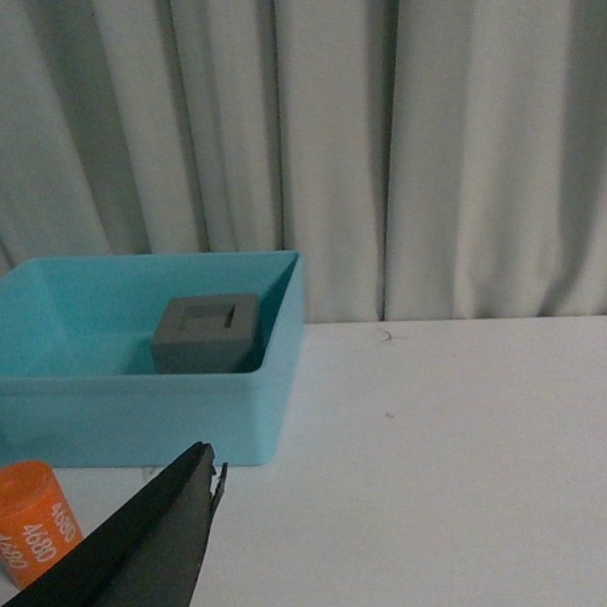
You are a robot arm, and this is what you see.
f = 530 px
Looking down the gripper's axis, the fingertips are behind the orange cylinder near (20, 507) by 15.2 centimeters.
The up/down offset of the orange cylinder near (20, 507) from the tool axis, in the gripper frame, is 19.3 centimeters down.
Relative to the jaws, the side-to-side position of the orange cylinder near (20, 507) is 22.3 centimeters to the left.
